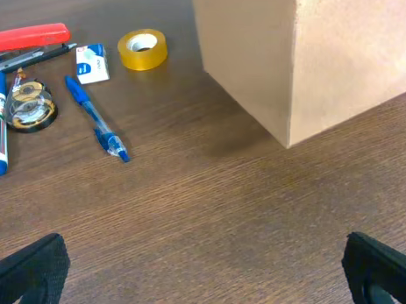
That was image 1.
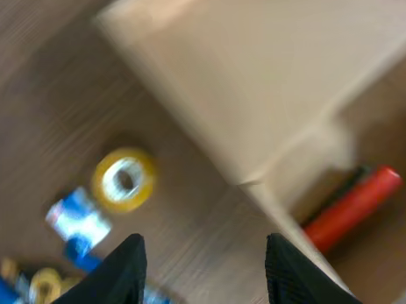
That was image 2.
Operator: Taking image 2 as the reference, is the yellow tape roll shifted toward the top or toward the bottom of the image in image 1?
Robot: toward the top
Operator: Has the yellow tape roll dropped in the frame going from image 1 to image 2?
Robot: yes
